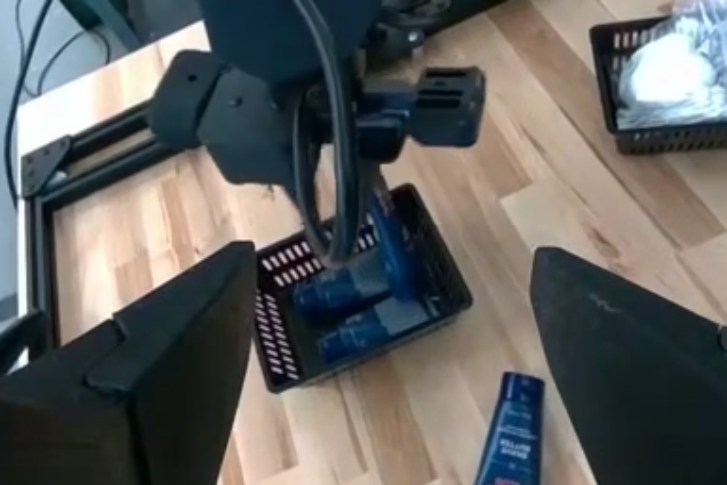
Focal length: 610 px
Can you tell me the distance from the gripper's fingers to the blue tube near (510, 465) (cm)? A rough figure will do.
34
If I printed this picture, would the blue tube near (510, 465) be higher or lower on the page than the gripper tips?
lower
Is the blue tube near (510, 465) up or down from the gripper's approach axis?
down
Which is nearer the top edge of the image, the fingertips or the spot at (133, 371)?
the fingertips
